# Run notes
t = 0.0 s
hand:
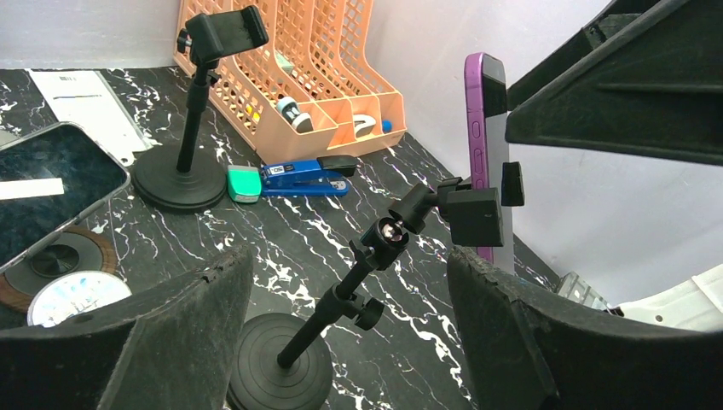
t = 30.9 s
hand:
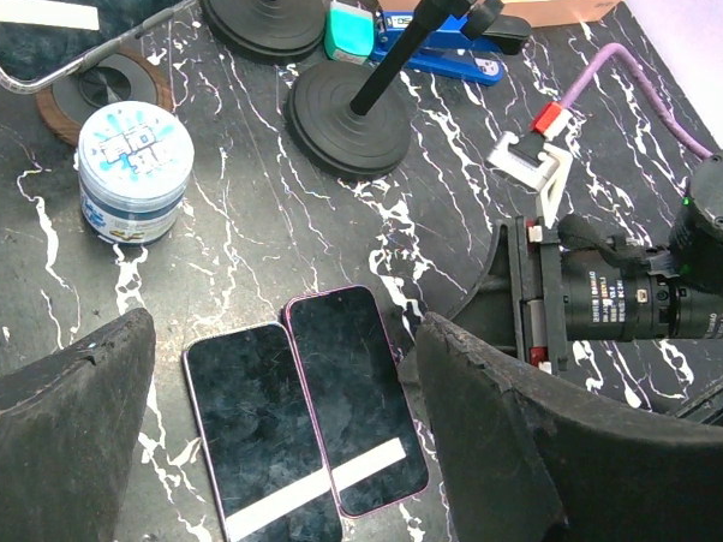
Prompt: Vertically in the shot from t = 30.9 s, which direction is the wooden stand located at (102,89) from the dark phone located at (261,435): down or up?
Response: Up.

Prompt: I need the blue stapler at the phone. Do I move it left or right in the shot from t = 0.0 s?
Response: Left.

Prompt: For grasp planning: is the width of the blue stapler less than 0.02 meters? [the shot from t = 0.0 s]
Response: No.

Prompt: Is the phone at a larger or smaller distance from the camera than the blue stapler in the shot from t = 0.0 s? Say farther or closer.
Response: Closer.

